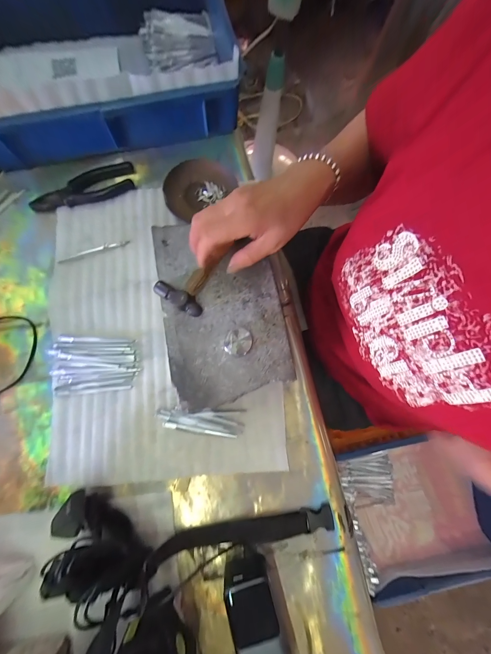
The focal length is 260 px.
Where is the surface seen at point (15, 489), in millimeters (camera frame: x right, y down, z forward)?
(-306, 218, 321)

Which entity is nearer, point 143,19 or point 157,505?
point 157,505

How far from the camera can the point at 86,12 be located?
1.639 ft

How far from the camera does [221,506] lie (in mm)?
326

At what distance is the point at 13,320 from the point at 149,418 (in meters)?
0.248

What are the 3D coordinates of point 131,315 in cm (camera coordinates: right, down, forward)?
(-17.1, -1.4, 38.2)

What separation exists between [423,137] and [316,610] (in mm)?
514

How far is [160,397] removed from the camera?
34.9 cm

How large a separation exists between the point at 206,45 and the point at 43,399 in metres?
0.646

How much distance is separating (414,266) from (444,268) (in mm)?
24

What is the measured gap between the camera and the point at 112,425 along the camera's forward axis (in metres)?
0.342

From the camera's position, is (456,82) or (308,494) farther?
(308,494)

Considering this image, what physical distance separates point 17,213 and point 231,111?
14.72 inches

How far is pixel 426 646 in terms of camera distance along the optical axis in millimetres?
734

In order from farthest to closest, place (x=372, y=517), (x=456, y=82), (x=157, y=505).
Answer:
(x=372, y=517)
(x=157, y=505)
(x=456, y=82)

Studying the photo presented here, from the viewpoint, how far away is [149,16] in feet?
1.703

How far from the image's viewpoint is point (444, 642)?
738 millimetres

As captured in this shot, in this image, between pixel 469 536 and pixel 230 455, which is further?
pixel 469 536

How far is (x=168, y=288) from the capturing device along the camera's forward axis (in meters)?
0.316

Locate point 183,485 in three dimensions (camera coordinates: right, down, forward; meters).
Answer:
(-0.084, 0.214, 0.330)

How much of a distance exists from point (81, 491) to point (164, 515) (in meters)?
0.104

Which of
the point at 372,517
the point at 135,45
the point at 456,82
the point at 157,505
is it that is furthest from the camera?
the point at 372,517

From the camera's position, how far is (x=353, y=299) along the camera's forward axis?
28.2 centimetres
